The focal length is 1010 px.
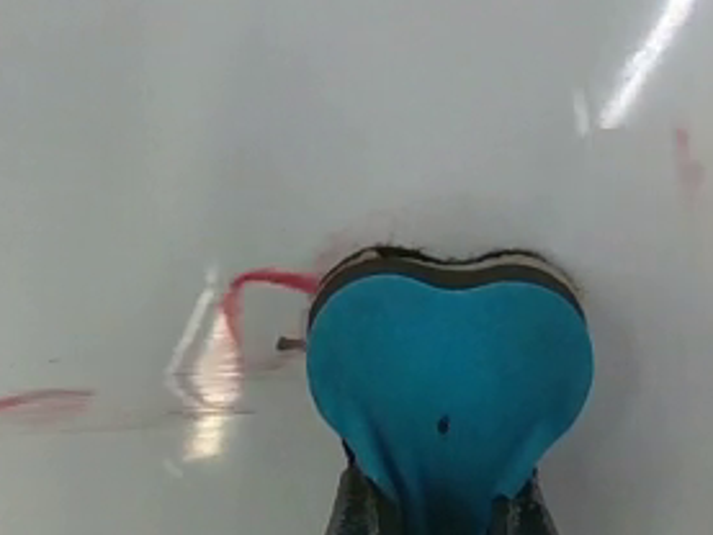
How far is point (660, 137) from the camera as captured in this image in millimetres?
152

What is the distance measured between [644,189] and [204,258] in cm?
6.9

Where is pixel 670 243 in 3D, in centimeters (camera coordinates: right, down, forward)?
(4.9, -0.4, 15.5)

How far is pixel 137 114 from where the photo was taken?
0.513ft

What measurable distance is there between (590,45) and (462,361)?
55 mm

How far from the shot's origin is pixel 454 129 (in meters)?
0.15

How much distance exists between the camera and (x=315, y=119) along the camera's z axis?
154 mm

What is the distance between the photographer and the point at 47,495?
166 mm

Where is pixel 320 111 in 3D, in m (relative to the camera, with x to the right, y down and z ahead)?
(-0.005, -0.023, 0.154)

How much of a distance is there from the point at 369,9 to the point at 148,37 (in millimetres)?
32

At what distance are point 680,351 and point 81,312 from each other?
0.312 ft

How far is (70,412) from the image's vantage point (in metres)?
0.16

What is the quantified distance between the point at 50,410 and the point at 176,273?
0.098ft

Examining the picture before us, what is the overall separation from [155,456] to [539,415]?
6.8 centimetres

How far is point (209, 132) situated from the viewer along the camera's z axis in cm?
15.5

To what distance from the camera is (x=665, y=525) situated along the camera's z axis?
16.5cm

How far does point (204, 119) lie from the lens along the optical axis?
15.5cm

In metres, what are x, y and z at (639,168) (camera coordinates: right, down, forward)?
(0.044, -0.015, 0.153)
